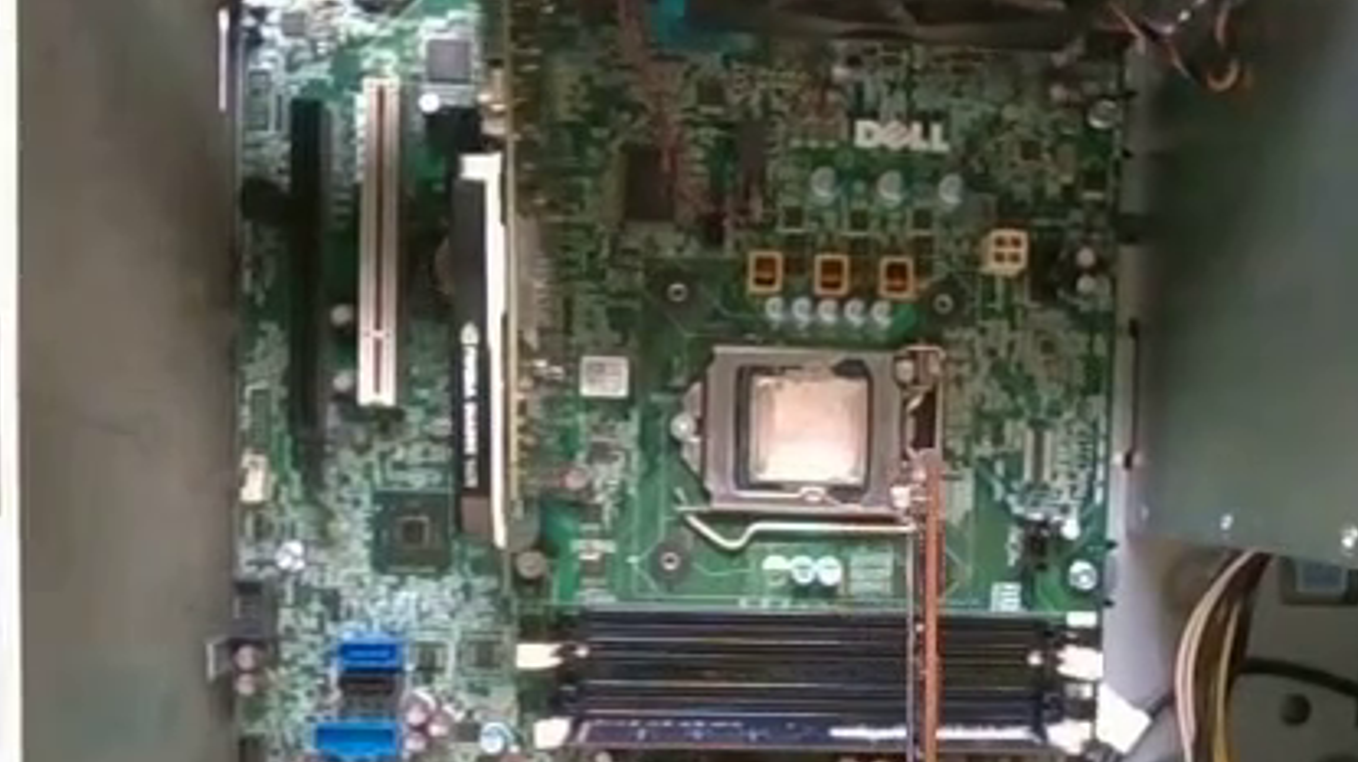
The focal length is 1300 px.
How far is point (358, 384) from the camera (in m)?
0.349
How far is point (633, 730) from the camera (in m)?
0.354
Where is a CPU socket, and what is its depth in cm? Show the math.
Position in the image: (790, 426)
Endpoints: (681, 426), (900, 435)
Size in the image = √((900 - 681)² + (435 - 426)²) = 219 px
Real size ≈ 6.1 cm
Distance from the camera = focal length · real size / size in the image = 1300 · 6.1 / 219 = 36.2 cm
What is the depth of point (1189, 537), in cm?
33.5
